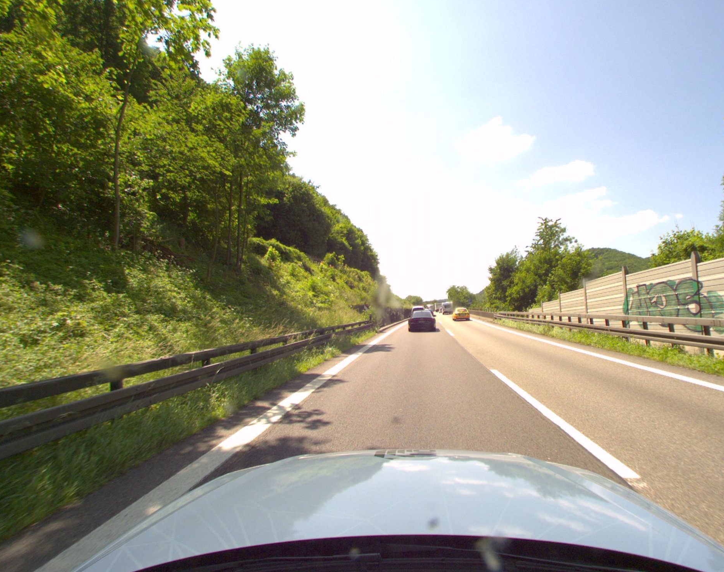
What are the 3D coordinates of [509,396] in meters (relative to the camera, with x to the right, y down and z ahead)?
(2.62, 1.92, 6.24)

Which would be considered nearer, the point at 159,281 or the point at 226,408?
the point at 226,408

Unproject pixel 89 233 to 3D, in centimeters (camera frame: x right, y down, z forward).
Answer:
(-1062, -200, 1619)

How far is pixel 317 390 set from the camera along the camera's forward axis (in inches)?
288

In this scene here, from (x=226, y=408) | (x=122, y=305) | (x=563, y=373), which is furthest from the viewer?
(x=122, y=305)

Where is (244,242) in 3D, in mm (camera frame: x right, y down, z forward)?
(-7778, -2823, 26602)

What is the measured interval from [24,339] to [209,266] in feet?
29.9

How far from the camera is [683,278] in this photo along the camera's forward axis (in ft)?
37.2

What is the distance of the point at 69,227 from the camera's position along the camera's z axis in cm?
1611

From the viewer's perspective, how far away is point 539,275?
4397cm

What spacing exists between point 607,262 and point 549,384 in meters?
25.3

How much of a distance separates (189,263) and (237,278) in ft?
8.66

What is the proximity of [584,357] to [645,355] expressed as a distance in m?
1.77

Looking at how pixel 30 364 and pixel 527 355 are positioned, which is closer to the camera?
pixel 30 364

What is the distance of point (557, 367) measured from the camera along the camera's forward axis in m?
8.89

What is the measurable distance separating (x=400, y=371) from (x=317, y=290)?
16082mm

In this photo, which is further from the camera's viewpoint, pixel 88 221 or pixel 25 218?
pixel 88 221

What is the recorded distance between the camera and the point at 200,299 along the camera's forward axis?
1552 centimetres

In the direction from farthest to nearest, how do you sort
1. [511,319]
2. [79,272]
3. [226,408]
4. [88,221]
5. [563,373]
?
[511,319] > [88,221] > [79,272] > [563,373] > [226,408]

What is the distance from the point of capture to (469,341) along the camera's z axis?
16240 mm

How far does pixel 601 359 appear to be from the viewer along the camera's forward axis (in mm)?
9873

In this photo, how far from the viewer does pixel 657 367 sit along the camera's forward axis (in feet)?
27.5

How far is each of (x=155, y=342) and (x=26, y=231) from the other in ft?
24.7
